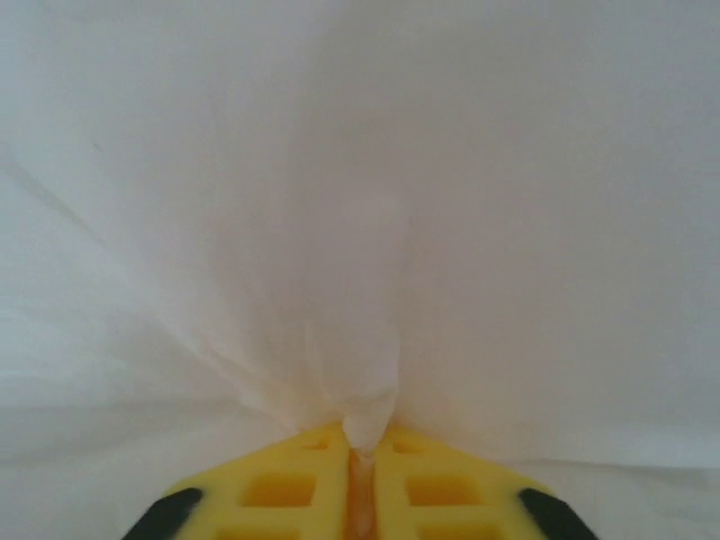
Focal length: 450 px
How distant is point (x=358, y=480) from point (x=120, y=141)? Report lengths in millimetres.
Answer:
Around 92mm
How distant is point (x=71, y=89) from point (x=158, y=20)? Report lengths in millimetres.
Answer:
Around 26mm
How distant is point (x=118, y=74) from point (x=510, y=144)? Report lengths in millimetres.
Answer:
Around 91mm
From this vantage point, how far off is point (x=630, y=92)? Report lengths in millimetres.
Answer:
Around 89mm
